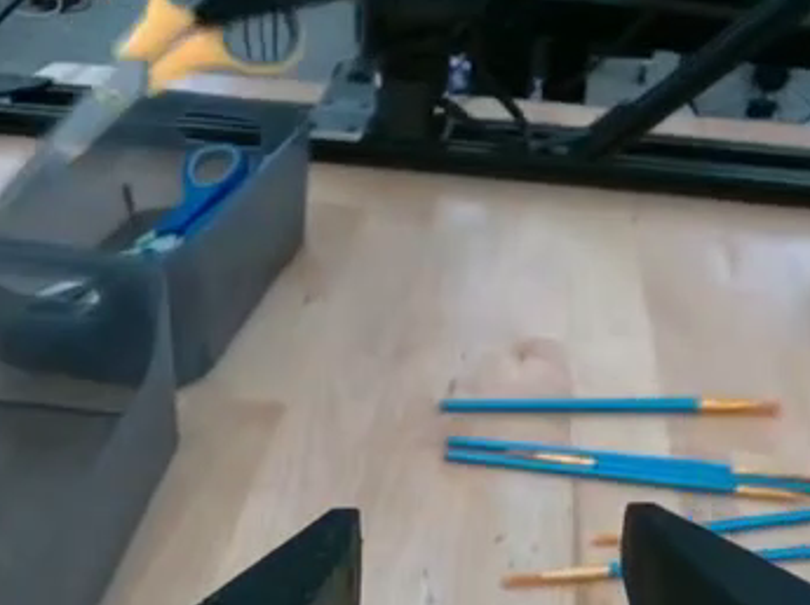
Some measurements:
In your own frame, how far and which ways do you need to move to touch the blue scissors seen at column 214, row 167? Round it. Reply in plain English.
To get to the blue scissors seen at column 214, row 167: 14 centimeters left, 3 centimeters up and 39 centimeters forward.
